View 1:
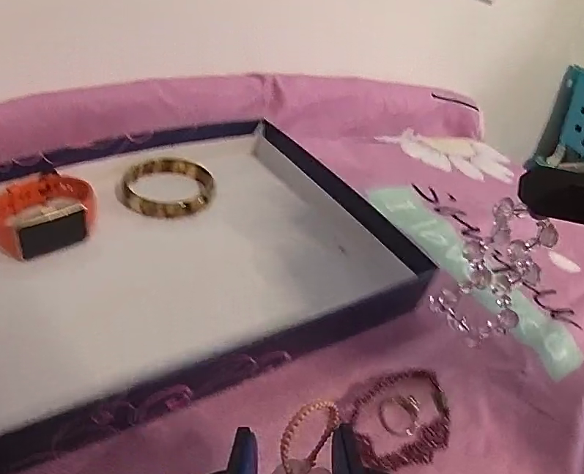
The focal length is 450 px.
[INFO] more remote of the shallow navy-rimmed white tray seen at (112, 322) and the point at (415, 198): The point at (415, 198)
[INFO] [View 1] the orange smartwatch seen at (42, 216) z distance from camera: 0.211m
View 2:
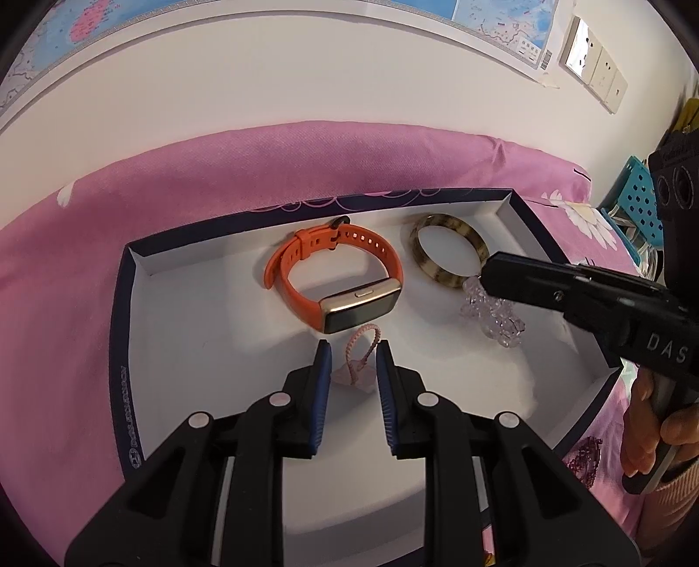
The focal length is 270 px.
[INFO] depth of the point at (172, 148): 0.150m
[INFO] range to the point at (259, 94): 0.154m
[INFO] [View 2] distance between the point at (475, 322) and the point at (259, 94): 0.218m
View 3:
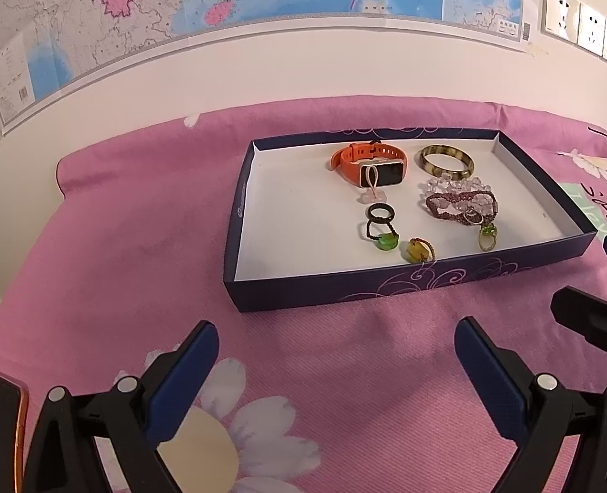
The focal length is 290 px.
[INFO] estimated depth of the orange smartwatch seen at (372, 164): 0.244m
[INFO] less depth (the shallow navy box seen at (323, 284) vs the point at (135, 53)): The shallow navy box seen at (323, 284)
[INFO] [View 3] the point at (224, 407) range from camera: 0.140m
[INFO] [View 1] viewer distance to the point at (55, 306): 0.195m
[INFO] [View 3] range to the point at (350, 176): 0.263m
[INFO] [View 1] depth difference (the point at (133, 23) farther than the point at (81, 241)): 0.086m
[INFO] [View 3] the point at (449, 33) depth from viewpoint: 0.270m
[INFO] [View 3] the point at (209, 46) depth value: 0.289m
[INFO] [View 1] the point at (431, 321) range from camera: 0.245m
